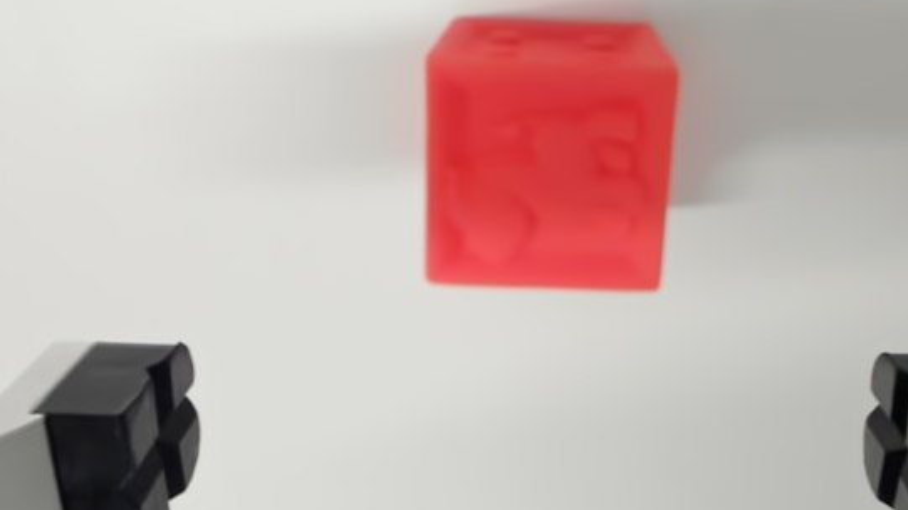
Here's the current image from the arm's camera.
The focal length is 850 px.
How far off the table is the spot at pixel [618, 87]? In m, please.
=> 0.052
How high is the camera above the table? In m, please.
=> 0.230
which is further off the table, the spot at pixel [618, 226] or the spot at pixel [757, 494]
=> spot at pixel [618, 226]
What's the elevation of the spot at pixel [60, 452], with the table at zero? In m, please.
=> 0.155
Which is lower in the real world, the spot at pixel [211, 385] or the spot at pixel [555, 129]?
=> spot at pixel [211, 385]
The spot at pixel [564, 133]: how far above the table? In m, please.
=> 0.052
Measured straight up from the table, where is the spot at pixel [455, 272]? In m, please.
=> 0.056
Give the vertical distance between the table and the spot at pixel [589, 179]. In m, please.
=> 0.053
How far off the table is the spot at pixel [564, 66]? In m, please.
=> 0.051
